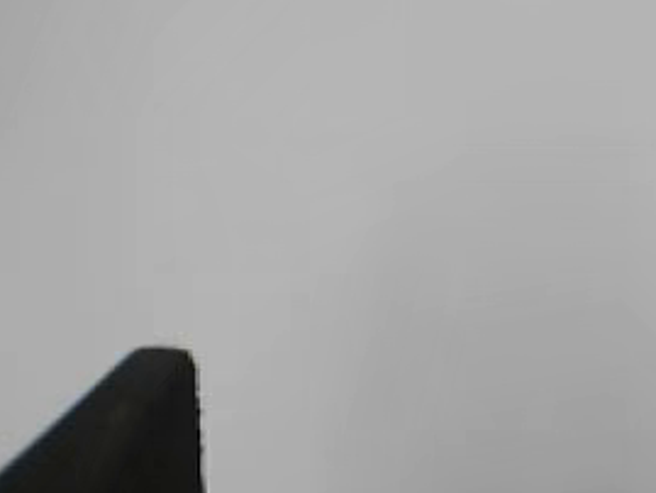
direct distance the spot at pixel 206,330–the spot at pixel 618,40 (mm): 155
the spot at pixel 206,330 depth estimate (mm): 341
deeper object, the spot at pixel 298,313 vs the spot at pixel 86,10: spot at pixel 86,10
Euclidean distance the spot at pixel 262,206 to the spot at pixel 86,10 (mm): 99
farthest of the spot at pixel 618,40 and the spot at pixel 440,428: spot at pixel 618,40
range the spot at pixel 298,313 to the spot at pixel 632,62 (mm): 130
